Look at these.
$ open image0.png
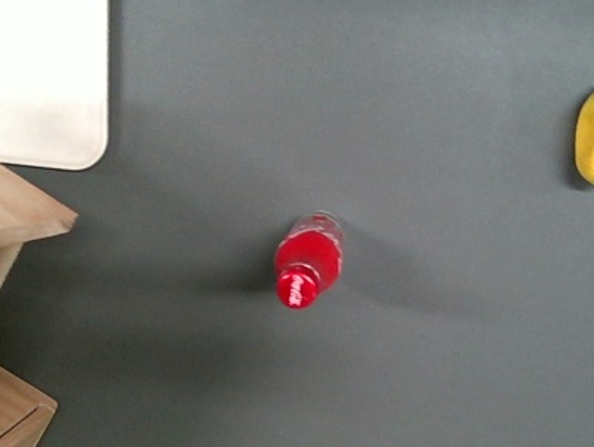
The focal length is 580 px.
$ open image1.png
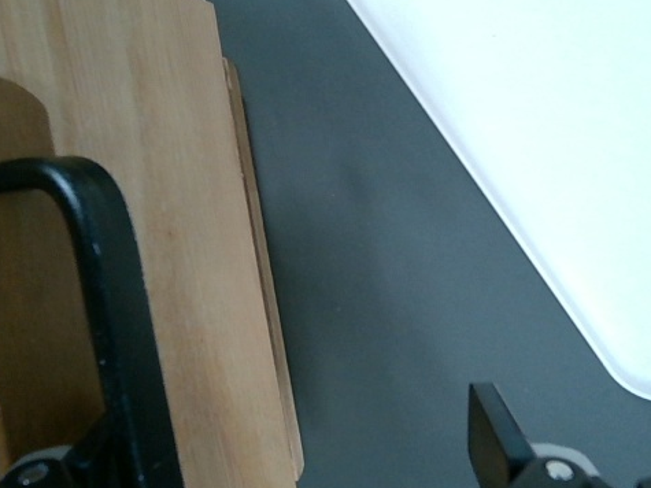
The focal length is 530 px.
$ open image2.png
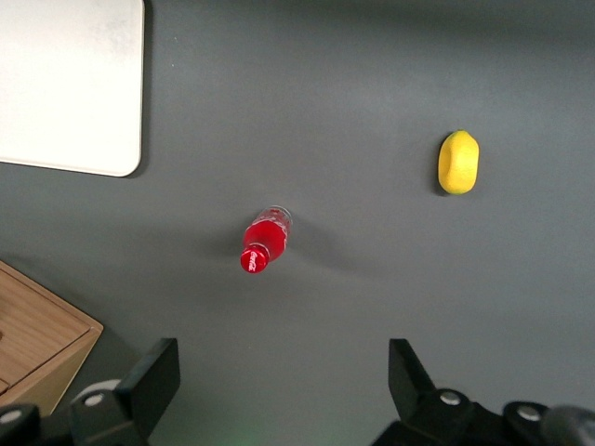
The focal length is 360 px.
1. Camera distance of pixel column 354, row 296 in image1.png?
approx. 405 mm
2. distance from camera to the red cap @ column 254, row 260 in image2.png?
approx. 361 mm
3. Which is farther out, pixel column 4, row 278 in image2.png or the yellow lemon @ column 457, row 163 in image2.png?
pixel column 4, row 278 in image2.png
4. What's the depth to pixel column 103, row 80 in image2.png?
approx. 514 mm
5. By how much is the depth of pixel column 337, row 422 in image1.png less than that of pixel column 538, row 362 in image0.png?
125 mm
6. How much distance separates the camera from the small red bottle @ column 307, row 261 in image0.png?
approx. 412 mm
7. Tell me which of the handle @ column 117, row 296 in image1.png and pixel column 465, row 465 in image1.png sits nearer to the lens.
the handle @ column 117, row 296 in image1.png
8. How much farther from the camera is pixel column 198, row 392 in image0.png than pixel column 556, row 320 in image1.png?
265 mm
